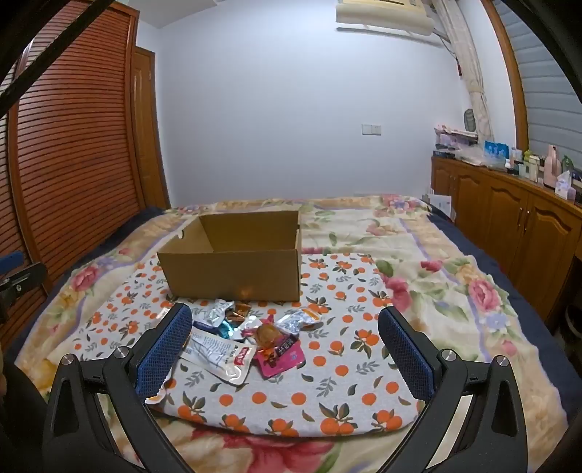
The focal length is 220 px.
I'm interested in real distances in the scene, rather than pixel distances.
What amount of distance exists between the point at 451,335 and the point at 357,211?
768mm

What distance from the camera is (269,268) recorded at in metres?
0.43

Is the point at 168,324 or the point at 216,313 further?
the point at 216,313

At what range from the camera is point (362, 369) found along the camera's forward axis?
0.29m

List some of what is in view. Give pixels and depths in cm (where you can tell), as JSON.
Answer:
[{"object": "orange-print cloth", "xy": [327, 364], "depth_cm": 31.3}, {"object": "clear white packet", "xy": [218, 355]}, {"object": "open brown cardboard box", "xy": [233, 262], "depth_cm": 42.5}, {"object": "floral blanket", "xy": [437, 277], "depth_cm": 49.9}, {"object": "pink packet", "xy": [282, 358], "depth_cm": 31.7}]

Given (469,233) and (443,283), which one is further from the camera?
(469,233)

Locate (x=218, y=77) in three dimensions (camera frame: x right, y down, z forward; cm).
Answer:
(-59.7, -147.3, 155.1)

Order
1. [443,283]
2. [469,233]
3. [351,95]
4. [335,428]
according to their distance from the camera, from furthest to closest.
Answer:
[351,95], [469,233], [443,283], [335,428]

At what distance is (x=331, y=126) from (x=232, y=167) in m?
0.95

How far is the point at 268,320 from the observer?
15.59 inches

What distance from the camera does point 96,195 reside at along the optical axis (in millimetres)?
716

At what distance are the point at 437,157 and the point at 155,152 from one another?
261.4 centimetres

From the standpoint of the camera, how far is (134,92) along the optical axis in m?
0.81

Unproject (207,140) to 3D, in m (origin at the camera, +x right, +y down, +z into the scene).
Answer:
(-0.716, -0.924, 1.829)

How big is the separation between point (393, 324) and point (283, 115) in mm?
1949

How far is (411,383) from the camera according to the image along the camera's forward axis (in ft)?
0.22

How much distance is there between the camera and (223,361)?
0.31 meters

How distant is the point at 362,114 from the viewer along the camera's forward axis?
1.60 metres
